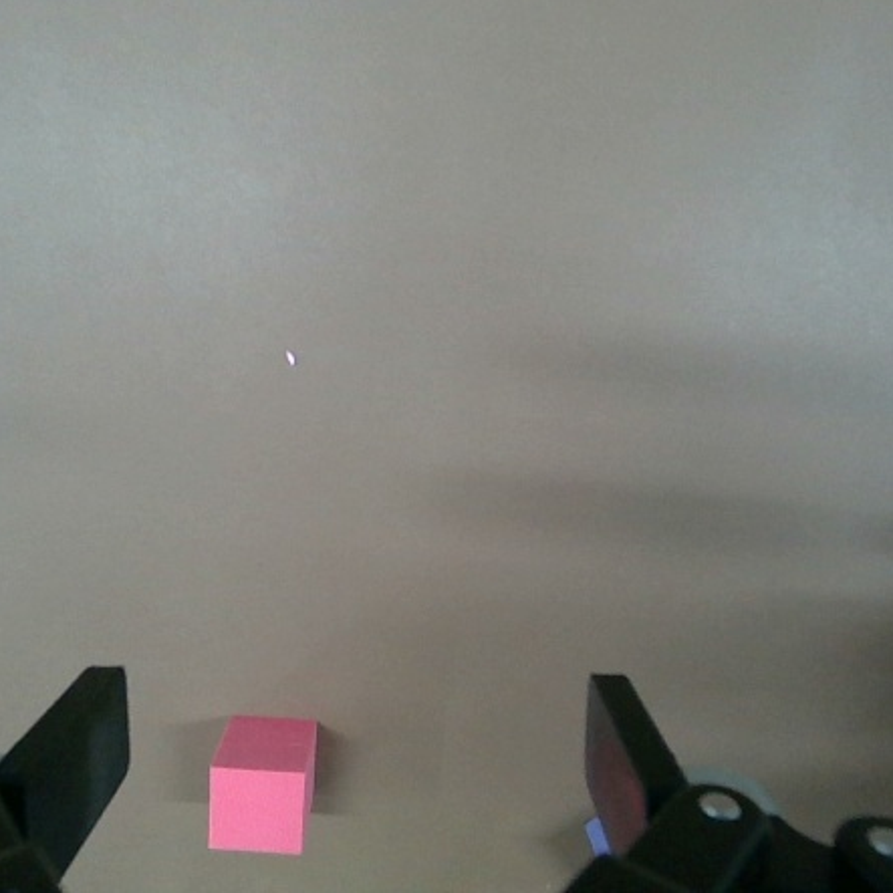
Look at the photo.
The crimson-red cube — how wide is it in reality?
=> ~6.6 cm.
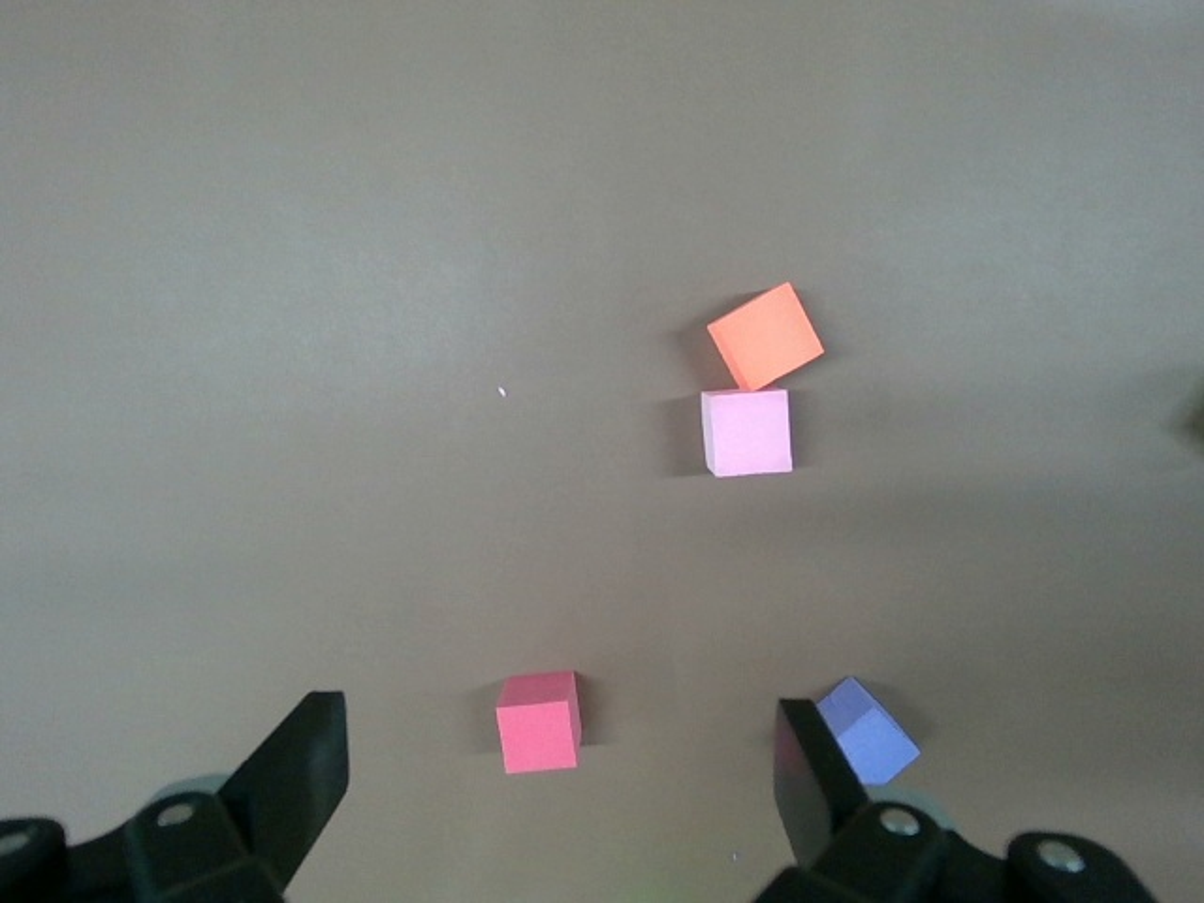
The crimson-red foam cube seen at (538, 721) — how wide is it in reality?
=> ~6.8 cm.
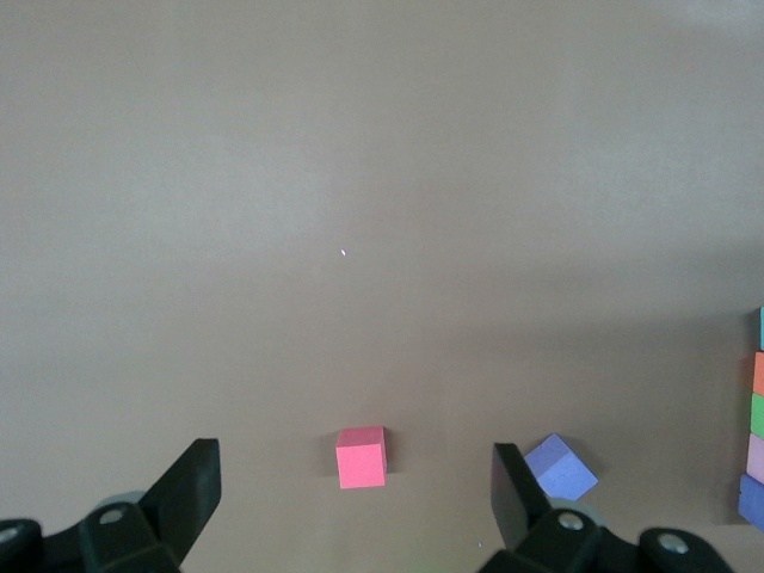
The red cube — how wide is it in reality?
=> ~6.6 cm.
